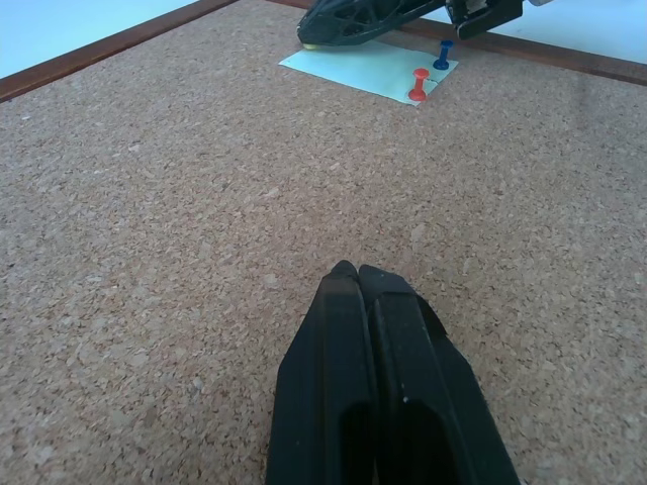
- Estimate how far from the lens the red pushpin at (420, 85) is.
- That's 17.2 centimeters.
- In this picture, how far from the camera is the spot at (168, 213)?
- Estimated at 12.7 centimeters.
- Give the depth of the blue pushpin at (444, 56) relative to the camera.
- 19.1 centimeters from the camera.
